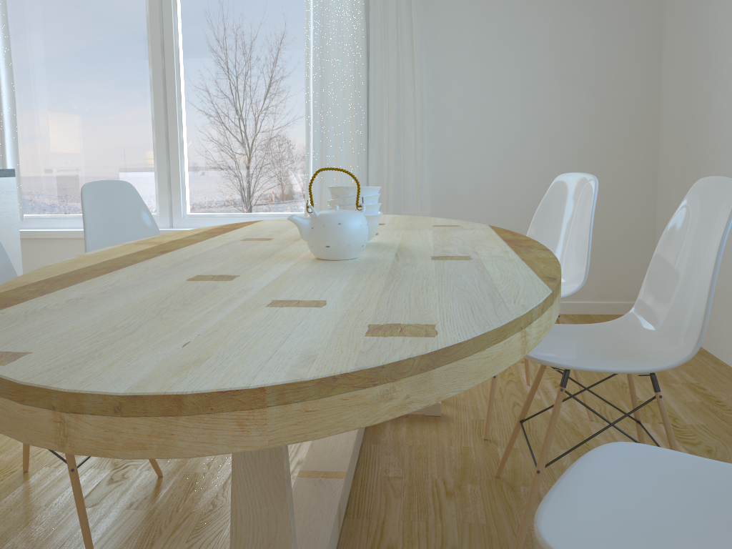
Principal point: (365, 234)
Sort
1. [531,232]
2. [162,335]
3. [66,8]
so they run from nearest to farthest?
[162,335] < [531,232] < [66,8]

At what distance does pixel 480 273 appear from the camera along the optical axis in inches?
49.0

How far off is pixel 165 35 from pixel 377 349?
3826 mm

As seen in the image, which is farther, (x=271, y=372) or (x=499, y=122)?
(x=499, y=122)

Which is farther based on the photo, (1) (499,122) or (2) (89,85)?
(2) (89,85)

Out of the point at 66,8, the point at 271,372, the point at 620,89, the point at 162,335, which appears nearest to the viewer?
the point at 271,372

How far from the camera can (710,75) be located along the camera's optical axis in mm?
3086

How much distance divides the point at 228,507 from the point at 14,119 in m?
3.39

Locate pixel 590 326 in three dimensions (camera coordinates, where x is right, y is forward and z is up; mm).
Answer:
(645, 1820, -264)

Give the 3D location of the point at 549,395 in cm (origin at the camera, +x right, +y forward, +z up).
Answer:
(74, 257, -65)

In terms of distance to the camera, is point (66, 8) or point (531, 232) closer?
point (531, 232)

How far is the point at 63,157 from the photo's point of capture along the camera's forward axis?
424cm

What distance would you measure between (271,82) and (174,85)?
628mm

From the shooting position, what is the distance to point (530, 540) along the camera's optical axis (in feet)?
5.20

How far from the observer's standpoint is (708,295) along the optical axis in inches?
55.4

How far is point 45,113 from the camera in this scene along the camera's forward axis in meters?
4.22

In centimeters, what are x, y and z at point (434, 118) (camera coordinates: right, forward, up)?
(42, 389, 71)

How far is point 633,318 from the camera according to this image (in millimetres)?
1791

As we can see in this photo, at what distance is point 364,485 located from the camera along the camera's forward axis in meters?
1.87

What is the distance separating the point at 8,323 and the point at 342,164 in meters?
3.04

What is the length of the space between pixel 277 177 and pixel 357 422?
3.53m

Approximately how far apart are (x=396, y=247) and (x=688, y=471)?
0.86 m

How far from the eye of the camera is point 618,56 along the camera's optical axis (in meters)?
3.75
